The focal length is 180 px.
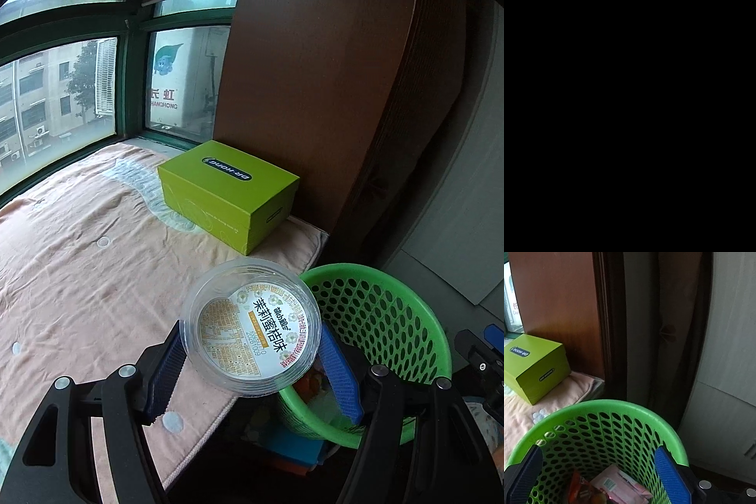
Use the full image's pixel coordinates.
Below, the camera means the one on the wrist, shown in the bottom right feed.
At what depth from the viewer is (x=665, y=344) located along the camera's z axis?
659 millimetres

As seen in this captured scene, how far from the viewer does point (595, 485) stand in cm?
34.3

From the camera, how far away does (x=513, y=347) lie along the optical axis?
1.362ft

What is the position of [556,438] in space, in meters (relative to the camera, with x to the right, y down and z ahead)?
(-0.138, 0.115, 0.308)

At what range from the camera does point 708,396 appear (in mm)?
576

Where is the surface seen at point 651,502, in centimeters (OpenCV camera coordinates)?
(6.0, 27.5, 33.2)

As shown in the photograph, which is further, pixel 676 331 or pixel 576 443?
pixel 676 331

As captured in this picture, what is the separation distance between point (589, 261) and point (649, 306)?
330mm

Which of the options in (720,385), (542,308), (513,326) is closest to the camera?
(542,308)

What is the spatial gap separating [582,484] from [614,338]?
0.330 meters

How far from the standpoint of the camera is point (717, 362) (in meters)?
0.501

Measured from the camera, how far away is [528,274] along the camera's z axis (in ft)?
1.155

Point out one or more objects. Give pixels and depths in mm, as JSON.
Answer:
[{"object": "green basket", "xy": [597, 414], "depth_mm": 332}, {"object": "pink wrapper", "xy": [620, 492], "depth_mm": 323}, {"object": "orange wrapper", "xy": [579, 494], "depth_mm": 303}]

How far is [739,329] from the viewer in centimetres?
41.4

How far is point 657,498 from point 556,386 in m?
0.341

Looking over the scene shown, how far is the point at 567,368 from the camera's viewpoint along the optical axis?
428 mm

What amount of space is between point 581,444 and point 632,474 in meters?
0.150

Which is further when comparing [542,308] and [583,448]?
[542,308]
